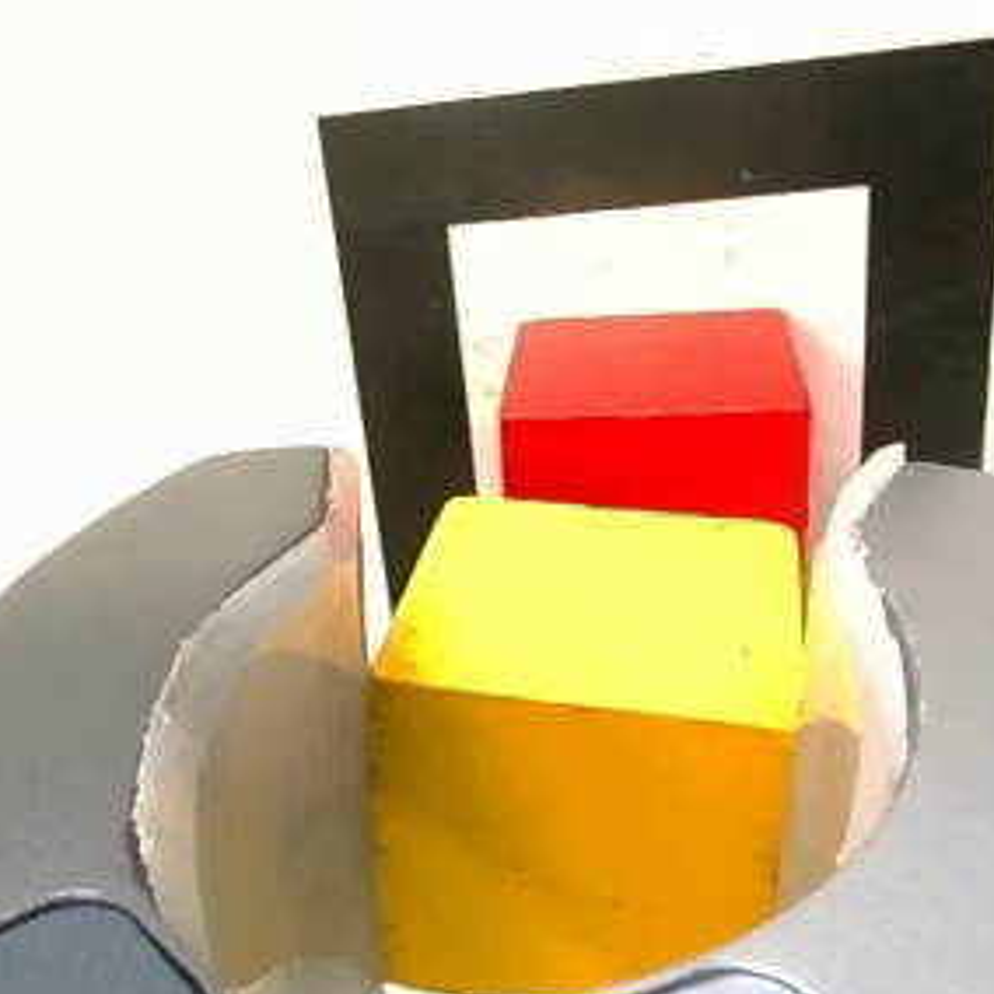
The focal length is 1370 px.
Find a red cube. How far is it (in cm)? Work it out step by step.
Position in the image: (659, 411)
Edges: (502, 427), (810, 427)
Size in the image = 810 - 502 = 308 px
Real size ≈ 3.9 cm
Depth = focal length · real size / size in the image = 1370 · 3.9 / 308 = 17.3 cm
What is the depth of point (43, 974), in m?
0.070
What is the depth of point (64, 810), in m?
0.079
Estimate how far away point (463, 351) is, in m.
0.219
